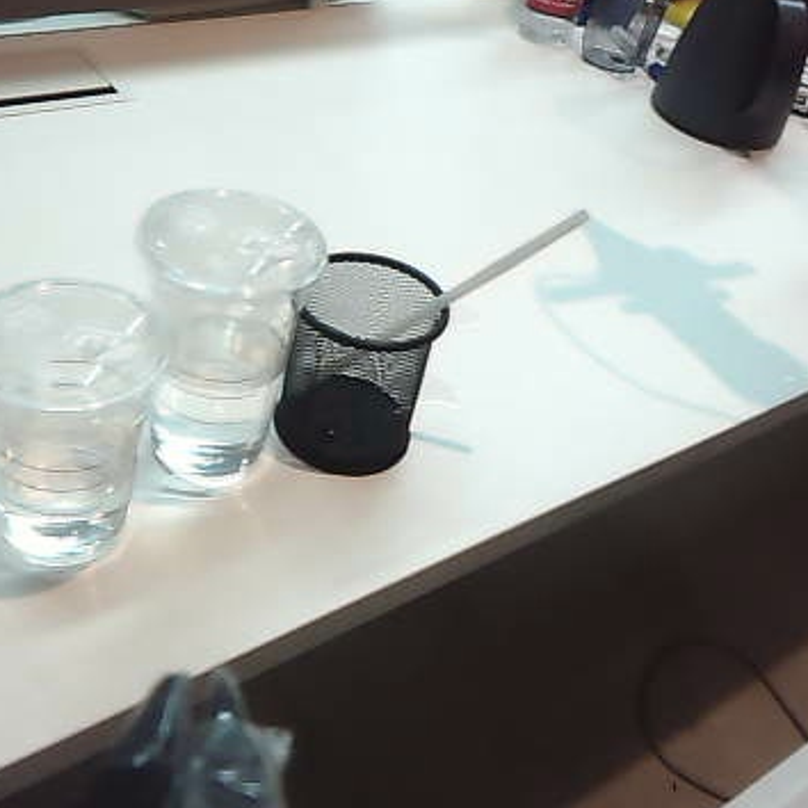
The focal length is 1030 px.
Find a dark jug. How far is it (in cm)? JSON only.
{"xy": [731, 76], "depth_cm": 103.0}
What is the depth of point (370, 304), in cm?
60.2
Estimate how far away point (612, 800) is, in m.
1.28
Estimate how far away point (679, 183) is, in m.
0.99
